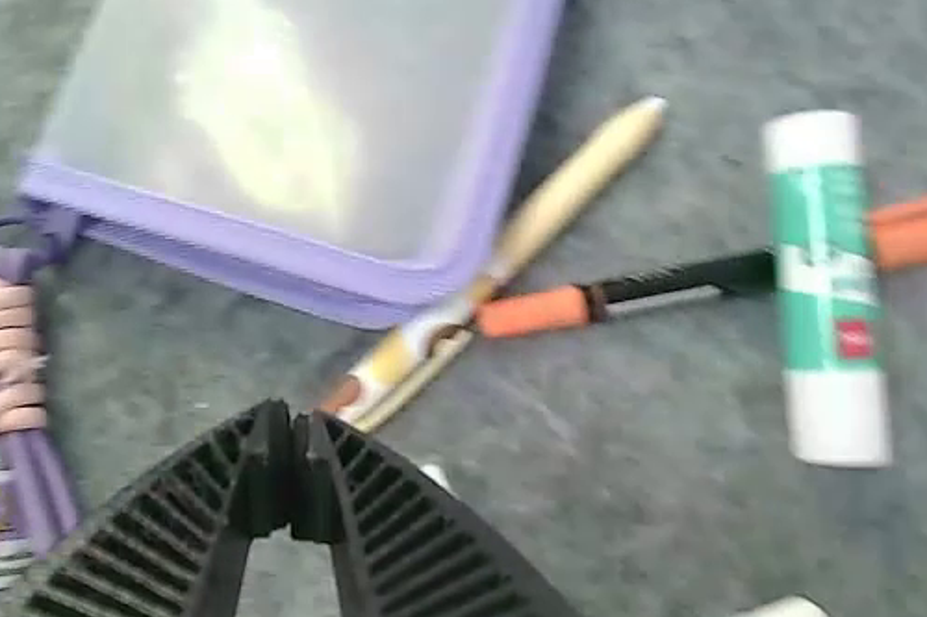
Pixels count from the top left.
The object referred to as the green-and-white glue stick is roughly 0.085 m long.
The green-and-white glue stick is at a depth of 0.198 m.
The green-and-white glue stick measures 0.024 m across.
